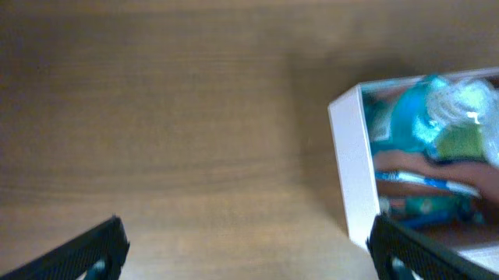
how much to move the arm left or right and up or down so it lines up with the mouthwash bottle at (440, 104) Right 162 mm and up 6 mm
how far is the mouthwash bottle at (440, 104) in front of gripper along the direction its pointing 135 mm
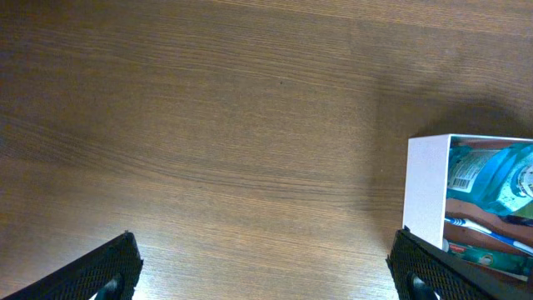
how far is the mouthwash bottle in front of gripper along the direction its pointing 166 mm
